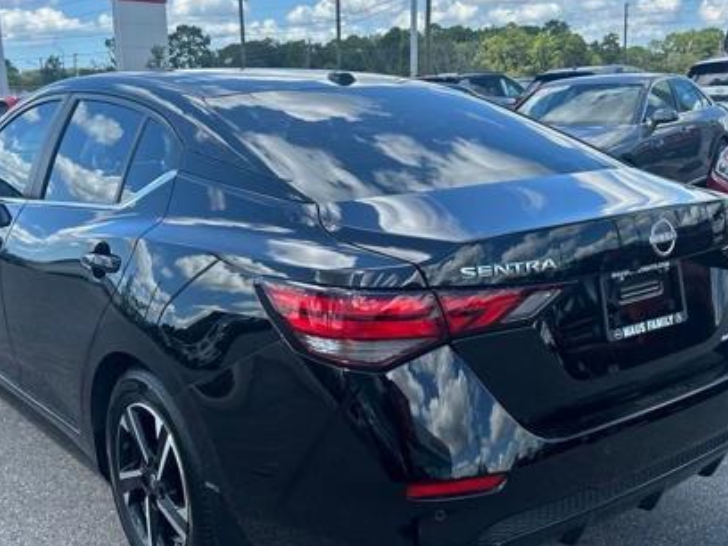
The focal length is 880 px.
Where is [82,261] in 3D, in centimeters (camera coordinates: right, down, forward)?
(-97, -4, 307)

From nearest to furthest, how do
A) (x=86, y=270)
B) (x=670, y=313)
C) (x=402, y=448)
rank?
(x=402, y=448), (x=670, y=313), (x=86, y=270)

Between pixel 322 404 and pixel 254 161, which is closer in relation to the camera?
pixel 322 404

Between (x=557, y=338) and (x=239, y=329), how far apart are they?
2.74ft

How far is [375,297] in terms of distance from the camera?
213 centimetres

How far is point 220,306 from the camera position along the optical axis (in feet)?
7.96

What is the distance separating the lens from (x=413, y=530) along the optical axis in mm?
2160

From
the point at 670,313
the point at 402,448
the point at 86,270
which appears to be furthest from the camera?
the point at 86,270

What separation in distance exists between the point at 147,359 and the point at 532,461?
119 centimetres

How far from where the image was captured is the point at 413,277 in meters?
2.14

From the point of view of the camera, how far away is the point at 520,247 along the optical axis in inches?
88.9

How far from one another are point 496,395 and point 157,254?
115 centimetres

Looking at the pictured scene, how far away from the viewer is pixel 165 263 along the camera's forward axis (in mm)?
2660

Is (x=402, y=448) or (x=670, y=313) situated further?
(x=670, y=313)

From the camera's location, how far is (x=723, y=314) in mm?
2753

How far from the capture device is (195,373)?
248 centimetres

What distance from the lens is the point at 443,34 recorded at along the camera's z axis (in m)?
78.7

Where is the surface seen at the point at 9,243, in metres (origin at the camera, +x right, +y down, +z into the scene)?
(-1.47, -0.12, 3.67)

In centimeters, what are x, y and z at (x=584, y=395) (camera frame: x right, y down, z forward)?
(58, 32, 234)

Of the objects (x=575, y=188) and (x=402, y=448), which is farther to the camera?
(x=575, y=188)

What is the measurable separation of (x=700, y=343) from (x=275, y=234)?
4.31ft

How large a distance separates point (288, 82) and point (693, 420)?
1898 mm

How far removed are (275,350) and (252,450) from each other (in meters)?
0.30
